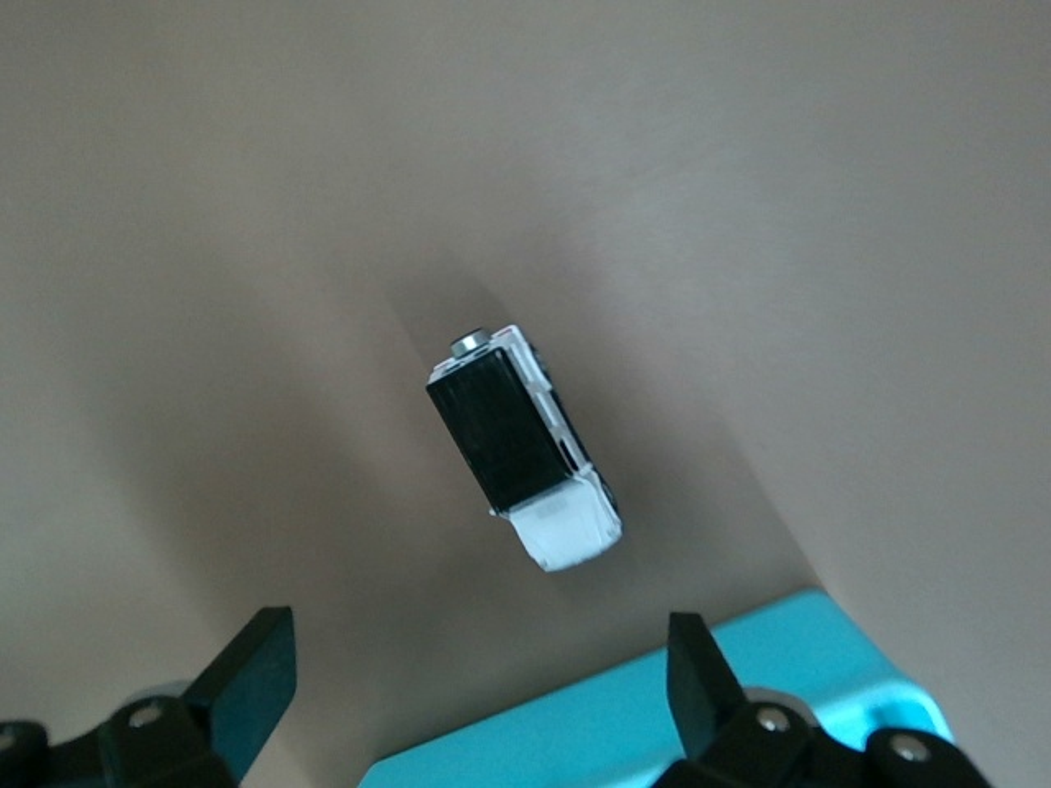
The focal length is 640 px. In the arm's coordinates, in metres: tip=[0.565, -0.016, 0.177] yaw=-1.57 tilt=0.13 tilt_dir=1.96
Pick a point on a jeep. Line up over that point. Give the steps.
Jeep: at (521, 445)
Where the gripper would land: (538, 479)
Offset right in the picture ≈ -0.008 m
Offset up in the picture ≈ 0.016 m
Picture right, in the arm's axes = (cos(yaw), sin(yaw)) = (cos(-1.57), sin(-1.57)) = (0.001, -1.000)
Picture up, in the arm's axes = (-sin(yaw), cos(yaw)) = (1.000, 0.001)
Move = offset right * picture right + offset up * picture up = -0.008 * (0.001, -1.000) + 0.016 * (1.000, 0.001) = (0.016, 0.008) m
New position = tip + move = (0.565, -0.016) + (0.016, 0.008) = (0.581, -0.008) m
Length of the move = sqrt(0.016^2 + 0.008^2) = 0.018 m
Already lined up (within 0.02 m)? 0.018 < 0.02, so yes
